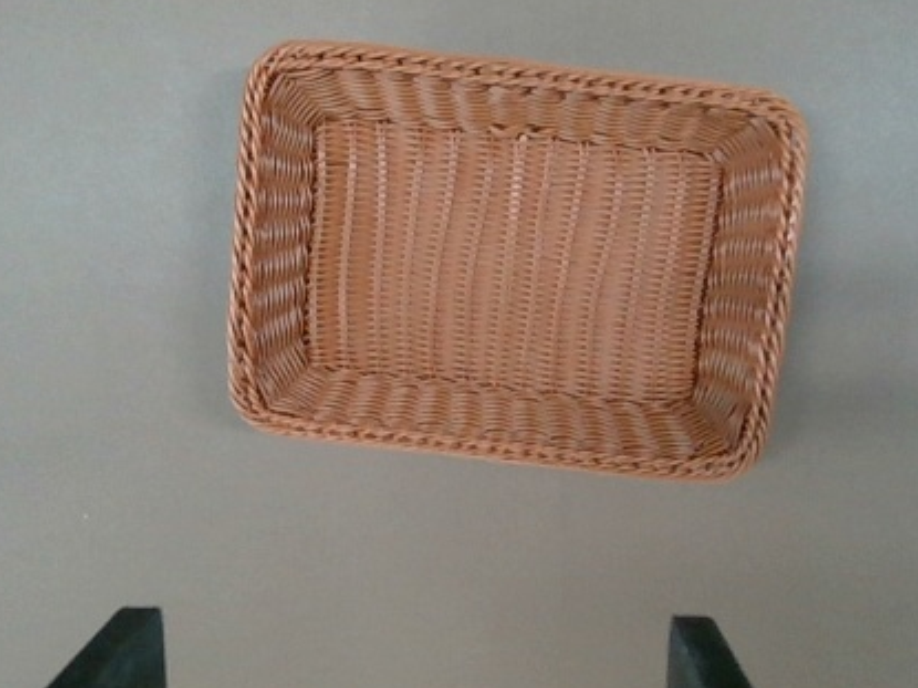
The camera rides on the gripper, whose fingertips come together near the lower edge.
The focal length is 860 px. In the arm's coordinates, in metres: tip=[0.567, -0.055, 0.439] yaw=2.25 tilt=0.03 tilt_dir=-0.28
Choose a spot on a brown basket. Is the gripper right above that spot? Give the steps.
Brown basket: at (516, 262)
Where the gripper would land: (474, 361)
Offset right in the image ~ 0.030 m
Offset up in the image ~ 0.068 m
Image right, in the arm's axes = (cos(yaw), sin(yaw)) = (cos(2.25), sin(2.25)) = (-0.628, 0.778)
Image up, in the arm's axes = (-sin(yaw), cos(yaw)) = (-0.778, -0.628)
Move = offset right * image right + offset up * image up = 0.030 * (-0.628, 0.778) + 0.068 * (-0.778, -0.628) = (-0.072, -0.019) m
Goal = tip + move = (0.567, -0.055) + (-0.072, -0.019) = (0.495, -0.074) m
Length of the move = sqrt((-0.072)**2 + (-0.019)**2) = 0.074 m
Lined up (within 0.02 m)? 0.074 >= 0.02, so no
